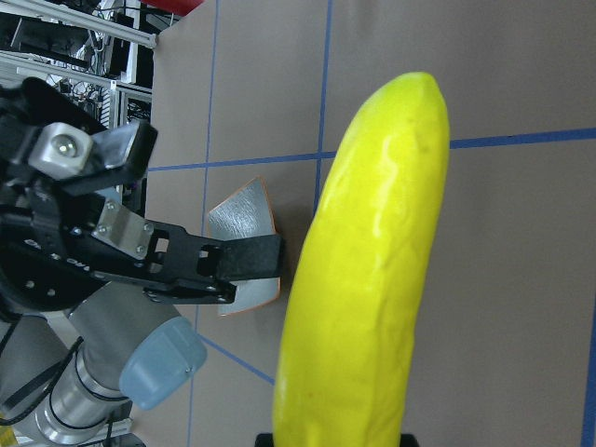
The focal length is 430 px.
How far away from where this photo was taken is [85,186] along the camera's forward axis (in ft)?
0.512

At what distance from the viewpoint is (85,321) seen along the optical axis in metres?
0.348

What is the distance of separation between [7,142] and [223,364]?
76.0 centimetres

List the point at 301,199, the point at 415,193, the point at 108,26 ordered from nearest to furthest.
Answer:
the point at 415,193 → the point at 301,199 → the point at 108,26

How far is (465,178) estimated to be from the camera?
19.39 inches

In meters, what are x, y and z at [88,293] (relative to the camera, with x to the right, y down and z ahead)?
(-0.123, 0.042, 0.251)

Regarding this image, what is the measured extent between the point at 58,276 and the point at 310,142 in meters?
0.527

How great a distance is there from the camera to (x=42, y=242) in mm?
199

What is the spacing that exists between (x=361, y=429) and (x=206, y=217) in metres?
0.916

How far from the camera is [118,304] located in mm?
348

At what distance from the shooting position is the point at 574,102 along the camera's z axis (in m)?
0.407

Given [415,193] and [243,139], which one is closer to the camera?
[415,193]

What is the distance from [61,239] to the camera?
7.51 inches

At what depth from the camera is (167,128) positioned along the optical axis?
47.70 inches

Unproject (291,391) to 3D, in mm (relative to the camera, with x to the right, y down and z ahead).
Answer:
(-2, 52, 131)

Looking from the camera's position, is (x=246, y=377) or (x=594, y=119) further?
(x=246, y=377)

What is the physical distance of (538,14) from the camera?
435 mm

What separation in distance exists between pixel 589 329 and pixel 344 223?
37.3cm

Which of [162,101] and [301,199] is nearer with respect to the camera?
[301,199]

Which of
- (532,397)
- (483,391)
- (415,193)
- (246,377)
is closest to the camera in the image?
(415,193)

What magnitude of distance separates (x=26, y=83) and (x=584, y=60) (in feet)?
1.506

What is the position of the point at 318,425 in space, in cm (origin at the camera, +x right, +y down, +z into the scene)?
(0.6, 5.9, 12.5)

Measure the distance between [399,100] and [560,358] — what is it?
0.384 metres
